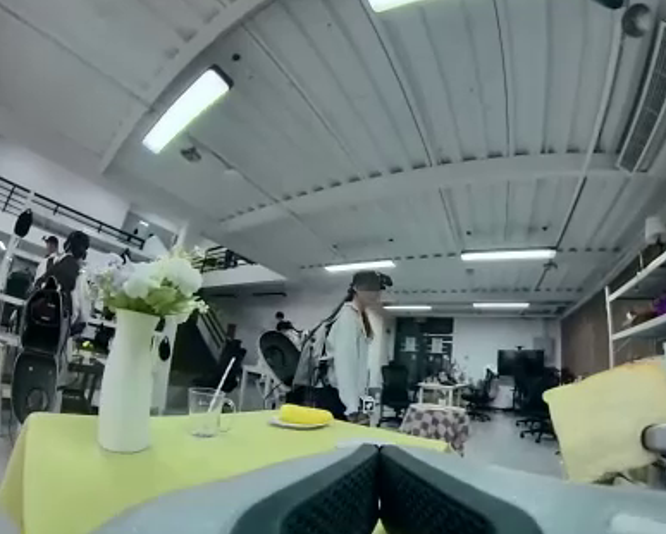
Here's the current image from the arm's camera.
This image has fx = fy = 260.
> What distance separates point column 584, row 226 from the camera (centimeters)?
approximately 254.4 cm
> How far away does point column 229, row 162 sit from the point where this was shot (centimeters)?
approximately 296.2 cm
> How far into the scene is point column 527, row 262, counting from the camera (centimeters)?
approximately 367.6 cm
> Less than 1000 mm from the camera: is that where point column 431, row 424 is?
no
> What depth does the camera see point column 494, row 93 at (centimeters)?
approximately 160.8 cm
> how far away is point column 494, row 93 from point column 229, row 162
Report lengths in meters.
approximately 2.699 m
